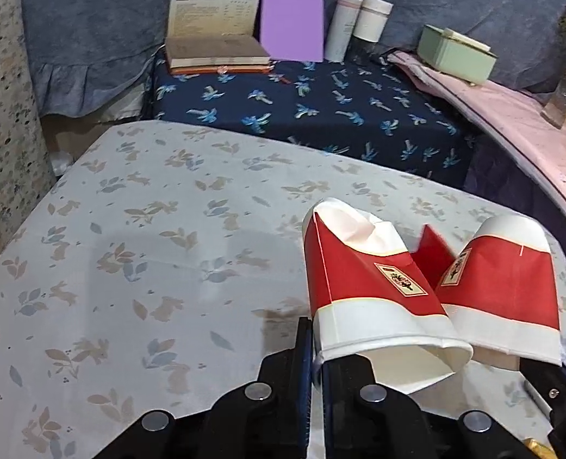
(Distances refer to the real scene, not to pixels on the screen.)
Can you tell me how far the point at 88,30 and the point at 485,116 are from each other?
88.5 cm

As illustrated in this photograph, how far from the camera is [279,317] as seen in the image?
0.25 m

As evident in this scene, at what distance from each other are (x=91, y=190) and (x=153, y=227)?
0.321 feet

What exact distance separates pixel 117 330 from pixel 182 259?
0.273ft

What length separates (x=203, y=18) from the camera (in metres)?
0.64

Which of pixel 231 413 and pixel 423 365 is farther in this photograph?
pixel 423 365

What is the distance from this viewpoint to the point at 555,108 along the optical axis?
31.81 inches

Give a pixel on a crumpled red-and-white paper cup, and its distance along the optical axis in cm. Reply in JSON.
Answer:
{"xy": [370, 300], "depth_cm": 11.2}

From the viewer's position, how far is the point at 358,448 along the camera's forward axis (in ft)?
0.21

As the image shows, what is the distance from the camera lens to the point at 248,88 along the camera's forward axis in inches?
23.31

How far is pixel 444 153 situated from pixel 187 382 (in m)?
0.74

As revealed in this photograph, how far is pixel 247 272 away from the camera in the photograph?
0.898 feet

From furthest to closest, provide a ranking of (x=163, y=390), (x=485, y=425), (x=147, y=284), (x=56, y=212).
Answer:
(x=56, y=212)
(x=147, y=284)
(x=163, y=390)
(x=485, y=425)

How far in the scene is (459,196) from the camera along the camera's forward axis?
0.41 m

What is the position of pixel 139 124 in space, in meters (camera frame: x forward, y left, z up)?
(0.418, 0.201, 0.145)

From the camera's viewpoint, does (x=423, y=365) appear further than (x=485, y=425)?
Yes

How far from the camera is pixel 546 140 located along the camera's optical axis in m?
0.65

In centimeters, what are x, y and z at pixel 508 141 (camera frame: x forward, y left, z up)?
(55.3, -45.3, 18.6)
